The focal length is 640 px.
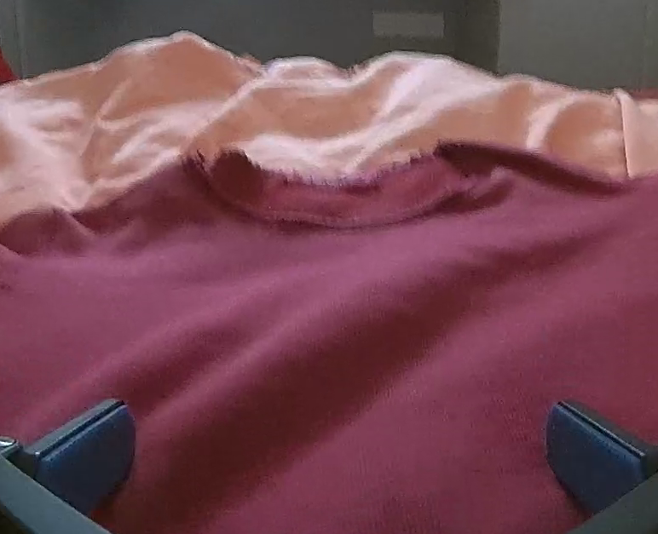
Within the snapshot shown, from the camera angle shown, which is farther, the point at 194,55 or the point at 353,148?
the point at 194,55

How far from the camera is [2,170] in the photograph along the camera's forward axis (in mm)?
479

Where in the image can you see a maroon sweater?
(333,330)

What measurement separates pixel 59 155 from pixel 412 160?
0.965ft

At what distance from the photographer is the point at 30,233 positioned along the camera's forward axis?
361 millimetres

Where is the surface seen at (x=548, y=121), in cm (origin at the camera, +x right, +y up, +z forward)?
(18.9, 12.6, 52.3)

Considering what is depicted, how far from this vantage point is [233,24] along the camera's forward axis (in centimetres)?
205.8

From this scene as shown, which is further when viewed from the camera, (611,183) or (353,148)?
(353,148)

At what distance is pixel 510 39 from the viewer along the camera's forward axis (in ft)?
5.33

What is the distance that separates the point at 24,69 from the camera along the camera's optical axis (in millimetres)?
1555

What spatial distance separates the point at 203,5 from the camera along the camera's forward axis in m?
2.02

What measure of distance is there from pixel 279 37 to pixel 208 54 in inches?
60.87

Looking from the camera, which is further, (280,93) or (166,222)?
(280,93)

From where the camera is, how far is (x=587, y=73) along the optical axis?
1.67 m

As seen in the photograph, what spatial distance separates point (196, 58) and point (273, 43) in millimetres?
1566

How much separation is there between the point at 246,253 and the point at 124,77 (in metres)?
0.39

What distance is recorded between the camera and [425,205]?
36.5cm

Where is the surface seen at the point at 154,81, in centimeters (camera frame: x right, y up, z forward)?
(-16.9, 17.9, 58.8)
